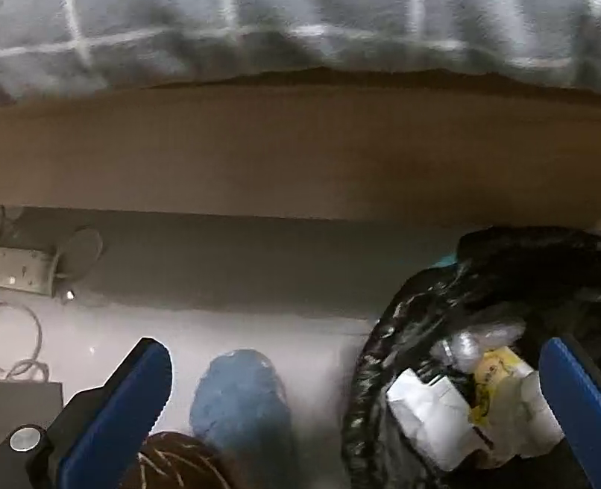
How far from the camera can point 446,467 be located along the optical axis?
0.442 m

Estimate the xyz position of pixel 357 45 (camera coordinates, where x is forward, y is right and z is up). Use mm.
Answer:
(113, 14, 52)

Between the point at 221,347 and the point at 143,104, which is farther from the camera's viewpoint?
the point at 221,347

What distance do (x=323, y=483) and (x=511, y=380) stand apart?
0.838 ft

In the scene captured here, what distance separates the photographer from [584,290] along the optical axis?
0.323 meters

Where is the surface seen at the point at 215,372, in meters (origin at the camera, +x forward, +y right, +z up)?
(0.523, -0.102, -0.151)

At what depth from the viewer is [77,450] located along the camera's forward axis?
70 millimetres

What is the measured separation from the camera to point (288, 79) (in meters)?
0.163

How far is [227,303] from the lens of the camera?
56.9 cm

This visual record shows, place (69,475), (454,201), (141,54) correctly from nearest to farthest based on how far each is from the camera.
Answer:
(69,475) < (141,54) < (454,201)

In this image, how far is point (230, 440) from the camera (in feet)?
1.583

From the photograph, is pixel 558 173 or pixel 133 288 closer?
pixel 558 173

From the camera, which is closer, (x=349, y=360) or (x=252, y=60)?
(x=252, y=60)

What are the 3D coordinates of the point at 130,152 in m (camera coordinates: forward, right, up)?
(0.244, -0.097, 0.050)

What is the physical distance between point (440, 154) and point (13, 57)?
0.185 m

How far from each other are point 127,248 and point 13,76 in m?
0.499

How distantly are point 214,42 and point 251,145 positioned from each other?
3.97 inches

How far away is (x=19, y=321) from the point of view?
23.68 inches

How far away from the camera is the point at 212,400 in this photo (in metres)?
0.507

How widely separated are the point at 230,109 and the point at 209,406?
411 mm

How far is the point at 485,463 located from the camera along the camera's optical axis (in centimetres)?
45.3

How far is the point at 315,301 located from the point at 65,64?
0.463m

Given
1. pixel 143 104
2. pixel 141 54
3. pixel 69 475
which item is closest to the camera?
pixel 69 475
